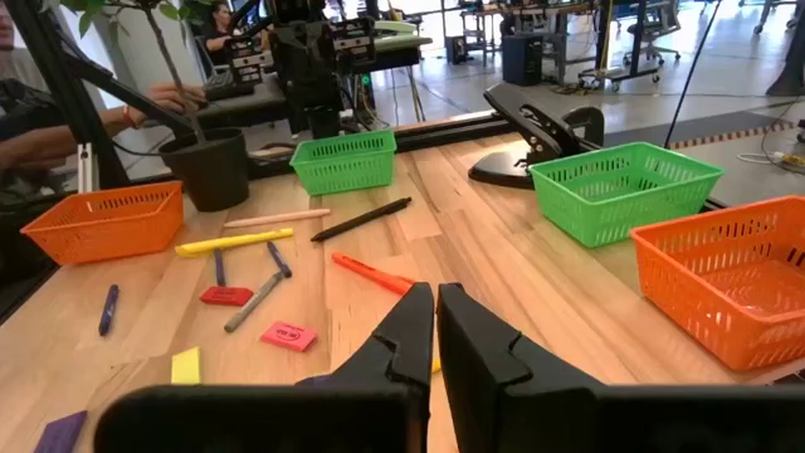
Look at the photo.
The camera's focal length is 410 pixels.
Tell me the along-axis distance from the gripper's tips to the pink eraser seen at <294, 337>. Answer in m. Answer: 0.185m
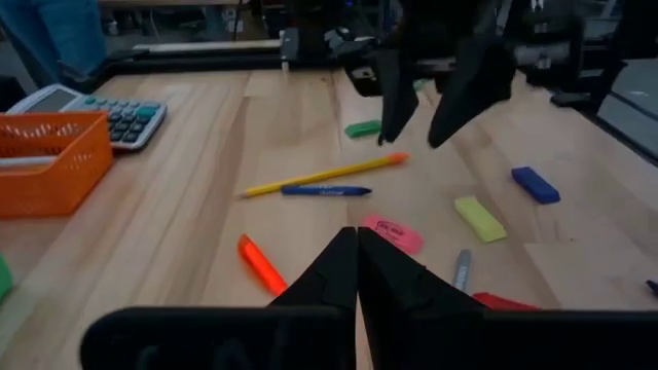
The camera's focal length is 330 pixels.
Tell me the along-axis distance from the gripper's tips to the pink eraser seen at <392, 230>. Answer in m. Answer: 0.156m
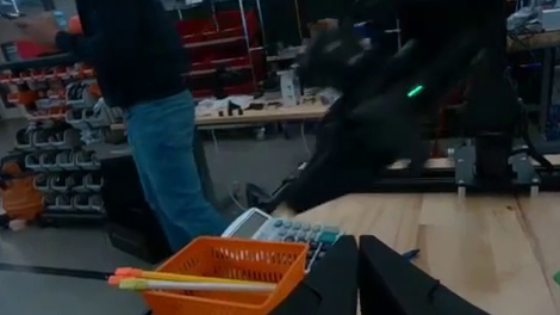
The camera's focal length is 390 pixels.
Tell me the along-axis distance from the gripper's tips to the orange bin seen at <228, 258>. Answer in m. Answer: 0.312m
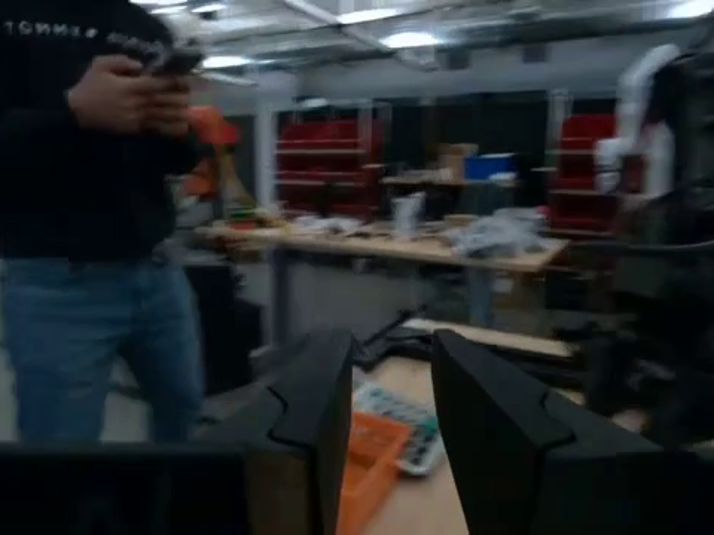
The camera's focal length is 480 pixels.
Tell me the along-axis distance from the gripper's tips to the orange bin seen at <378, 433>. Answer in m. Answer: 0.267m
